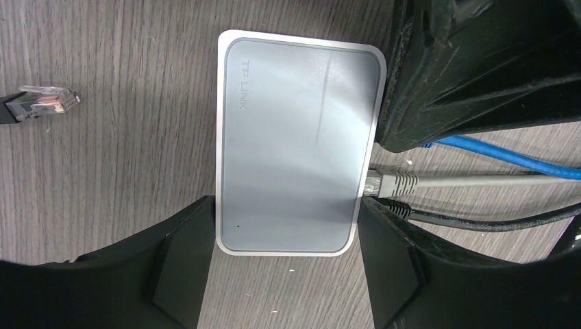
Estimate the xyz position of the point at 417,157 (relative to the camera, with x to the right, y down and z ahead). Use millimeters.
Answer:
(70, -4, 164)

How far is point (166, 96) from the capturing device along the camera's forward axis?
0.137 meters

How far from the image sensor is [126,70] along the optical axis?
0.132m

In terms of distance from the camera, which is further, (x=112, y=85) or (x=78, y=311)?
(x=112, y=85)

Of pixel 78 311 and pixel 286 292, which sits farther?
pixel 286 292

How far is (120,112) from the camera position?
13.8 centimetres

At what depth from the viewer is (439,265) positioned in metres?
0.065

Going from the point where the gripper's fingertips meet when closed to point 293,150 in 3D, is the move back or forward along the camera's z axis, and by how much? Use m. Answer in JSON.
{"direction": "back", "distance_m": 0.019}

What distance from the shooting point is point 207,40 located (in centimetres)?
13.1

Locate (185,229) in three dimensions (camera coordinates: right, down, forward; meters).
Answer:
(-0.037, 0.023, 0.103)

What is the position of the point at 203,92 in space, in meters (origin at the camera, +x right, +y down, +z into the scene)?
(-0.041, -0.034, 0.139)

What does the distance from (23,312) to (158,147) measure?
0.107 meters

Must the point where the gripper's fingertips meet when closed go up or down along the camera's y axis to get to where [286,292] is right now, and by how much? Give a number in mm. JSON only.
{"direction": "down", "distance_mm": 63}

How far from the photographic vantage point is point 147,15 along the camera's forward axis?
0.125 meters

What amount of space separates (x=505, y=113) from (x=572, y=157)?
11.6 centimetres

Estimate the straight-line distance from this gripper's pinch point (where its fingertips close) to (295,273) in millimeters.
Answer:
61

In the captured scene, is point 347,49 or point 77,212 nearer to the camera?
point 347,49

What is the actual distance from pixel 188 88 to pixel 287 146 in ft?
0.177

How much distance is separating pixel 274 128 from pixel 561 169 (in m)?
0.161

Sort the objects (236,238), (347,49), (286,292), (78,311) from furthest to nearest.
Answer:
(286,292) > (236,238) > (347,49) > (78,311)

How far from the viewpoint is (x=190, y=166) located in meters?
0.151

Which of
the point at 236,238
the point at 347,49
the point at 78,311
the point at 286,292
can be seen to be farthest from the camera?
the point at 286,292

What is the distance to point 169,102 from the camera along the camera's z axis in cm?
13.9

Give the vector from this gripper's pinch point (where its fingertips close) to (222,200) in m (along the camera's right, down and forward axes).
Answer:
(-0.028, -0.002, -0.014)

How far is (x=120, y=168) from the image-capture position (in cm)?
14.7

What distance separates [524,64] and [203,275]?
0.444ft

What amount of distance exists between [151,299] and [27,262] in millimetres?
135
